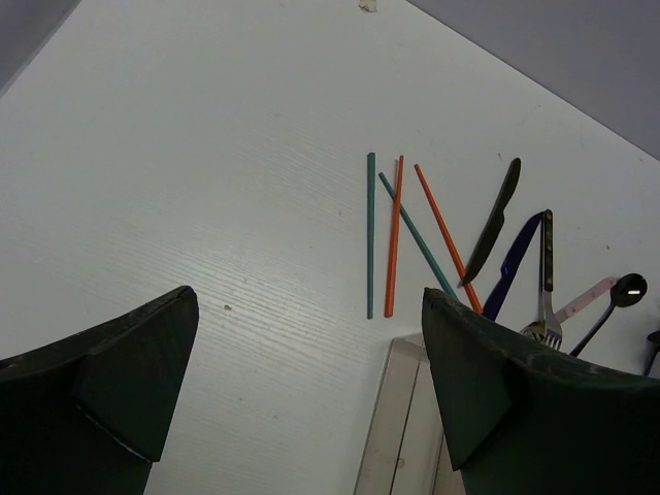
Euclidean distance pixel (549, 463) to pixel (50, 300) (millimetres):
358
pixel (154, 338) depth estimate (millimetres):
112
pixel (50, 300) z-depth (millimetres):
319
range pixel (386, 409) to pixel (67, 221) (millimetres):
332
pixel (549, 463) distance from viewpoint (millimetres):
68
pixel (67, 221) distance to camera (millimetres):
339
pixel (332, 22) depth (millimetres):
502
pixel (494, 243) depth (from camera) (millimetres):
486
